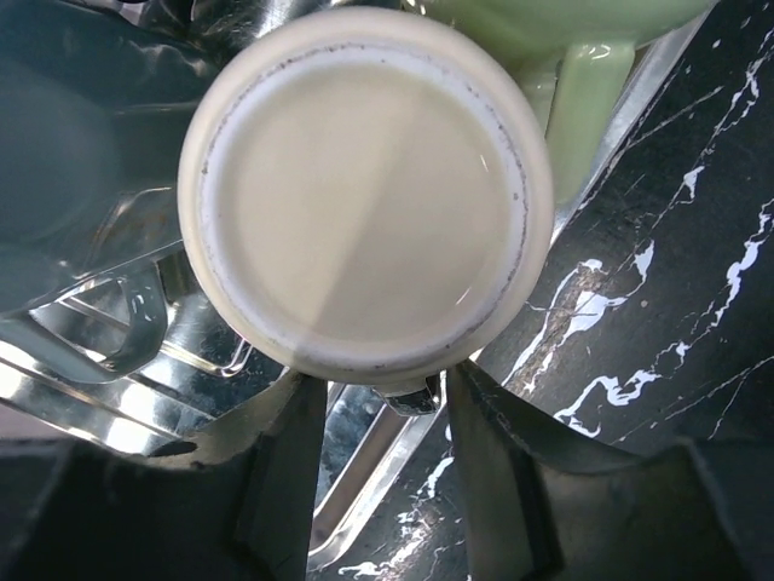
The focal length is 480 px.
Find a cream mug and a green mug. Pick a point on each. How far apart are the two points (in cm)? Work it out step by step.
Cream mug: pixel (367, 208), depth ~ 10.0 cm
Green mug: pixel (565, 49), depth ~ 9.5 cm
Difference across the image ~ 5.1 cm
Depth difference = 10.0 - 9.5 = 0.5 cm
Straight-line distance = sqrt(difference across the image**2 + depth difference**2) = sqrt(5.1**2 + 0.5**2) = 5.1 cm
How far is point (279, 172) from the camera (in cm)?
9.8
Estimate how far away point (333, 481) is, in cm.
22.8
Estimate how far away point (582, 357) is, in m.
0.203
